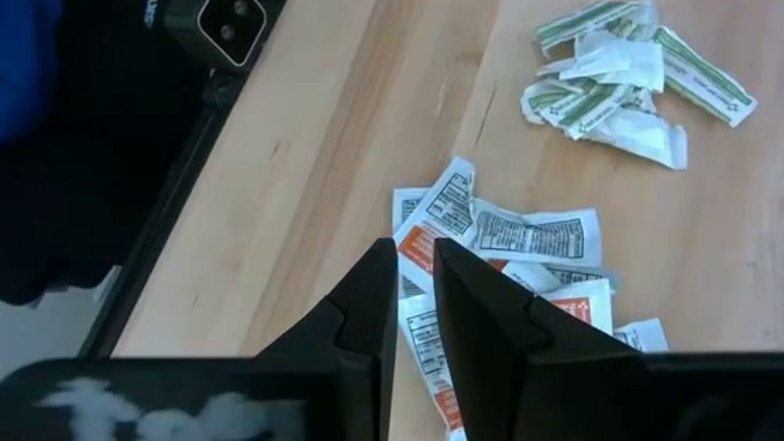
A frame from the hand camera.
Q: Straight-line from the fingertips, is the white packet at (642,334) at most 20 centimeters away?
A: Yes.
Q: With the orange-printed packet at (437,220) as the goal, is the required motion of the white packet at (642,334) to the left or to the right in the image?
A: Left.
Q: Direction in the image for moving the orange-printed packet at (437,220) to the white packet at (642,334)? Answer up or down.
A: Down.
